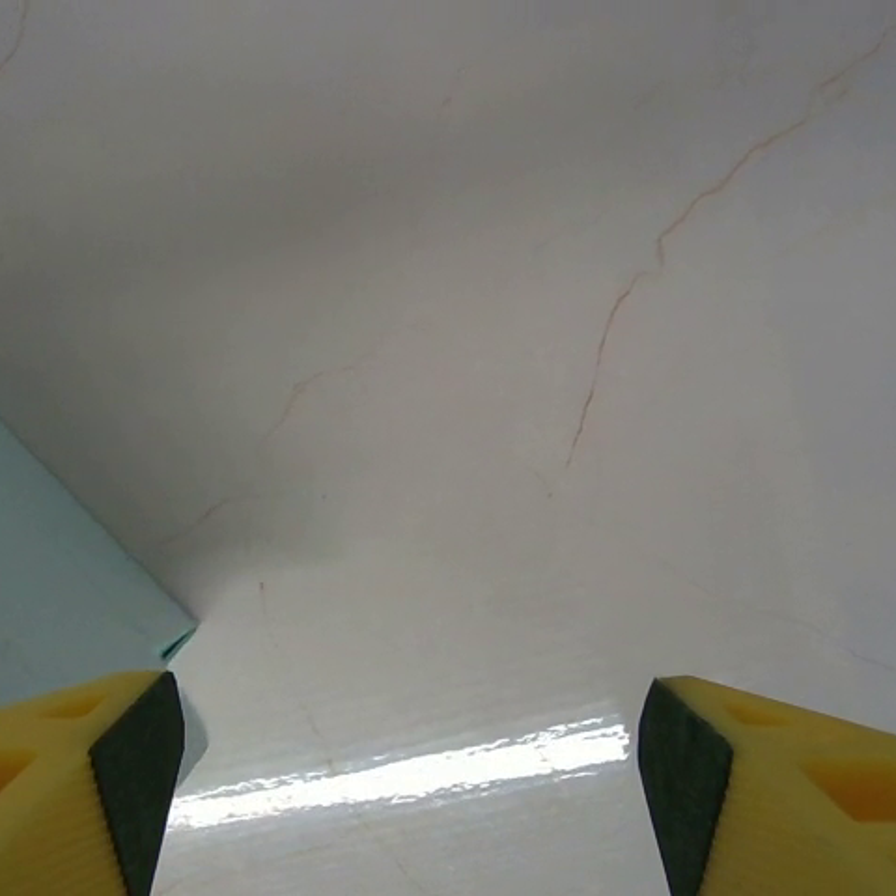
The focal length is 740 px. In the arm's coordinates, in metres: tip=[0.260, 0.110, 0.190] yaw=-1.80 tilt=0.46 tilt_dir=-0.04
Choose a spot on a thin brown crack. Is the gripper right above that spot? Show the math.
Thin brown crack: at (818, 98)
Spot straight below the gripper: (453, 535)
Gap right in the picture ≈ 0.125 m
Gap up in the picture ≈ 0.154 m
Picture right, in the arm's axes = (cos(yaw), sin(yaw)) = (cos(-1.80), sin(-1.80)) = (-0.227, -0.974)
Picture up, in the arm's axes = (-sin(yaw), cos(yaw)) = (0.974, -0.227)
Move = gap right × picture right + gap up × picture up = 0.125 × (-0.227, -0.974) + 0.154 × (0.974, -0.227) = (0.122, -0.157) m
Target = tip + move = (0.260, 0.110) + (0.122, -0.157) = (0.382, -0.047) m
Length of the move = √(0.122² + (-0.157)²) = 0.199 m
Lined up (within 0.02 m)? 0.199 ≥ 0.02, so no
